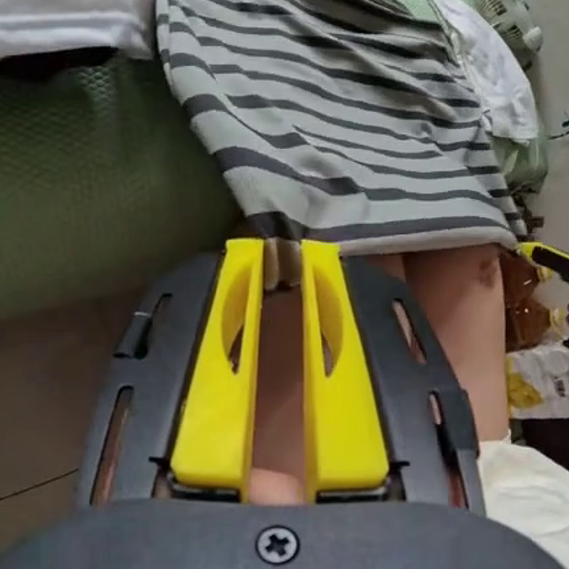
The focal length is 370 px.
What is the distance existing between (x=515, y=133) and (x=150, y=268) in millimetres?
894

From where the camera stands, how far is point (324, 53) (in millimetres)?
385

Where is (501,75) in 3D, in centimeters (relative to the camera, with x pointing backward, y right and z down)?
(-74.2, 54.7, -51.7)

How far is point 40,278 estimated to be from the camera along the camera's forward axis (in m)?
0.27

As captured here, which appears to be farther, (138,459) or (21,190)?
(21,190)

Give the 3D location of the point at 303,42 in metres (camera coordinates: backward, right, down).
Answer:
(-0.375, 0.023, -0.281)

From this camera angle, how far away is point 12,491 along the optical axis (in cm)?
53.9

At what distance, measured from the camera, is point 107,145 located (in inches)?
10.63

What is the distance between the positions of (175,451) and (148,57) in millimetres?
286

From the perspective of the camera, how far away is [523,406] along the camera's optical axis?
1392 millimetres

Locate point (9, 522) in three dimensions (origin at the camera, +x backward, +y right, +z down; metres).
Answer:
(-0.512, -0.531, 0.471)

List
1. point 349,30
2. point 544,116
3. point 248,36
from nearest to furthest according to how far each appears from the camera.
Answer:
point 248,36, point 349,30, point 544,116

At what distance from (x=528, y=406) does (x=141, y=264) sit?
5.531 ft

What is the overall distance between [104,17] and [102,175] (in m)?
0.12

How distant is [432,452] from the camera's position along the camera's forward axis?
0.07 metres

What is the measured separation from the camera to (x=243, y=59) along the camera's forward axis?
0.32 metres

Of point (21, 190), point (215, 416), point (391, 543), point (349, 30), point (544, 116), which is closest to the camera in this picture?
point (391, 543)

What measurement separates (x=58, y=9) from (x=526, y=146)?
1077mm

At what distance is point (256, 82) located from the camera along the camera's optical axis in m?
0.32

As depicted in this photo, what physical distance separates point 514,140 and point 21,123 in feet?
3.20

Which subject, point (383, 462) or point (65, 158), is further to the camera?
point (65, 158)

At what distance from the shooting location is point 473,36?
688 mm
